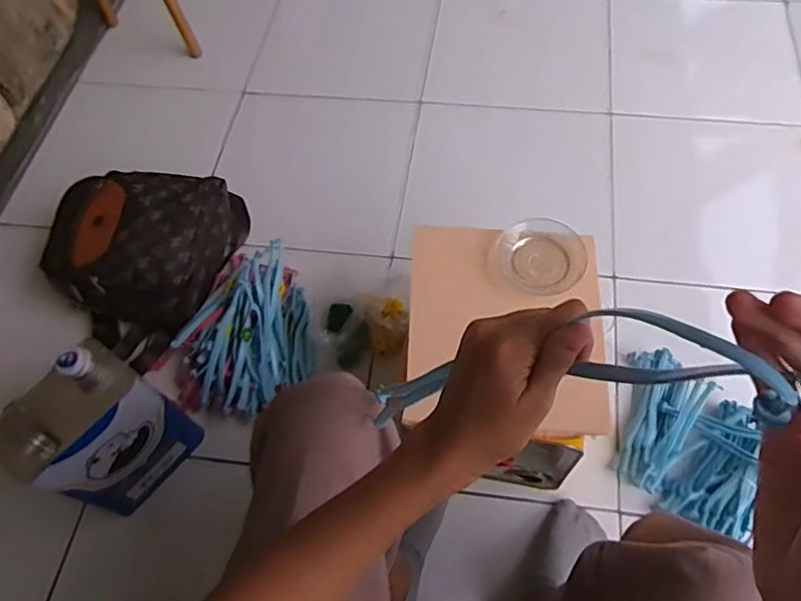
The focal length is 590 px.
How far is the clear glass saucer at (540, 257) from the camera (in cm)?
77.8
